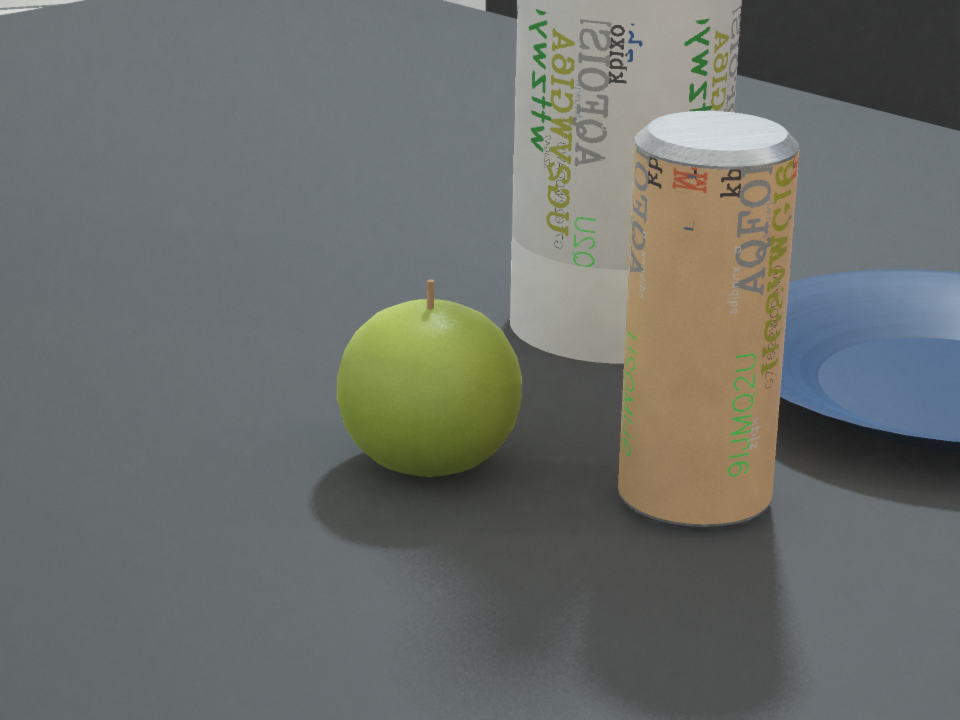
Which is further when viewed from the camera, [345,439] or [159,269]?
[159,269]

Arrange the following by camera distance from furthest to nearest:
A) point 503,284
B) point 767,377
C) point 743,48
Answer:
point 743,48, point 503,284, point 767,377

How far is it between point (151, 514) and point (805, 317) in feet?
0.96

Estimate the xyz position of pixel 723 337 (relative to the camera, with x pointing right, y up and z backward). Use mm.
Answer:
(79, 7, -696)

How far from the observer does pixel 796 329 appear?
87.0 cm

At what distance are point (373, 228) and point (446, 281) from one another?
7.8 cm

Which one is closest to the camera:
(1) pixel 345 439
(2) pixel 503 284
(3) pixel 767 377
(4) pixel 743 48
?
(3) pixel 767 377

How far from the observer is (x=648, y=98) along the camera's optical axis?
821 mm

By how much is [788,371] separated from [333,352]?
18.2cm

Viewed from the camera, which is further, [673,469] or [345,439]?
[345,439]

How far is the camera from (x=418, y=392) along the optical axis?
728 millimetres

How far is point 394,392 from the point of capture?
0.73 meters

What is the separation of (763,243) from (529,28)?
0.617ft

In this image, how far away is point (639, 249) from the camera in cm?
70.1

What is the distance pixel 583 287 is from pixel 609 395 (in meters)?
0.05

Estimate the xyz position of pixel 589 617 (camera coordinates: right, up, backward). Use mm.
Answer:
(34, -80, -672)

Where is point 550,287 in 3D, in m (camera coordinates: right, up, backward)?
(0.028, 0.029, -0.862)

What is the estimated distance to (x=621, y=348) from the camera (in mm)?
860

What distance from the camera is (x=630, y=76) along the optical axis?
818 millimetres

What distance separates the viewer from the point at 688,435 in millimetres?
710

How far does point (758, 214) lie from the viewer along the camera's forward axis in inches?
26.87

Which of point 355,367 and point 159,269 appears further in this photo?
point 159,269

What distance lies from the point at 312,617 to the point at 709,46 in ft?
0.95
